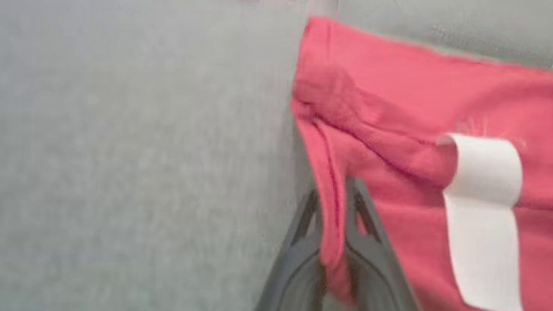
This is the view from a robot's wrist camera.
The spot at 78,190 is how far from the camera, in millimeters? The camera is 133 mm from the spot at 78,190.
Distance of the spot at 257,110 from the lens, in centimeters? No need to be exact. The depth is 18 cm.
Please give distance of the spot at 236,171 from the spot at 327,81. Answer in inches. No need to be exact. Close to 2 in.
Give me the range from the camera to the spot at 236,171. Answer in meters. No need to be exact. It's 0.15 m away.
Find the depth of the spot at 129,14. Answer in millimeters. Looks like 243 mm.
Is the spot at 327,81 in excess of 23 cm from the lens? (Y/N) N
